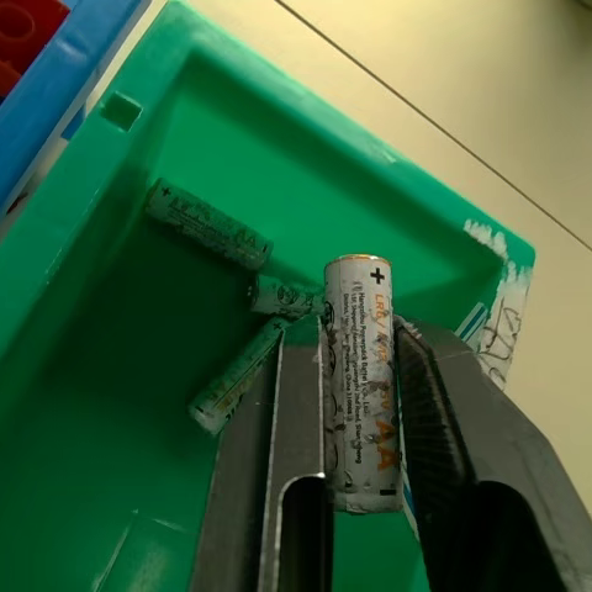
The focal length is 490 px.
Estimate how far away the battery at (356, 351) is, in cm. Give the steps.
Physical span ≈ 4.7 cm
Edges: (351, 254), (365, 513)
Span in the image = √((365 - 351)² + (513 - 254)²) = 259 px
Depth = focal length · physical span / span in the image = 490 · 4.7 / 259 = 8.9 cm
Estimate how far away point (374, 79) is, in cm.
24.7
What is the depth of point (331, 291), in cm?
9.6
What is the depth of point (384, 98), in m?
0.248
